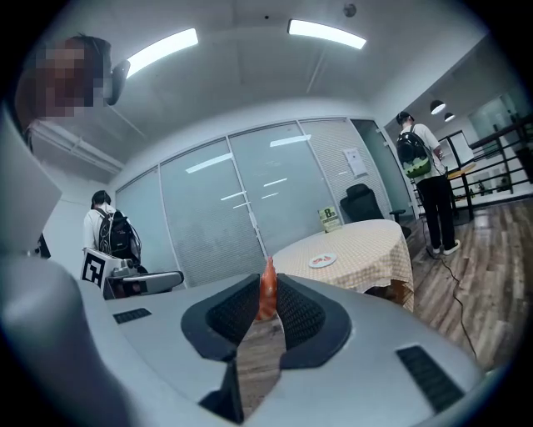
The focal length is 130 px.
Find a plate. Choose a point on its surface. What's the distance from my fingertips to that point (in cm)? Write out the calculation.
Where the fingertips would meet: pixel (259, 271), depth ≈ 10.7 cm
Plate: pixel (321, 261), depth ≈ 61.5 cm
Forward = object depth − fingertip depth = 61.5 − 10.7 = 50.8 cm
Right of the fingertips ≈ 29.3 cm
Down from the fingertips ≈ 20.9 cm
Straight-line distance = √(forward² + right² + down²) = √(50.8² + 29.3² + 20.9²) = 62.3 cm
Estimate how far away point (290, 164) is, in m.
1.601
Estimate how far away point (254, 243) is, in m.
1.435
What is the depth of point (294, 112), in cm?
173.9
